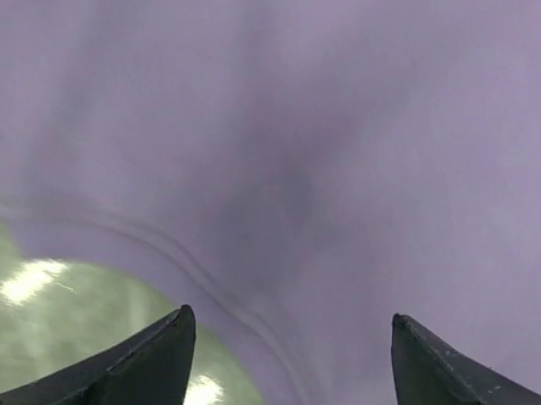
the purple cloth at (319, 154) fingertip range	11.5 cm
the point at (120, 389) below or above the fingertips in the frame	below
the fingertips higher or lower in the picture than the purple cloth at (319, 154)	lower
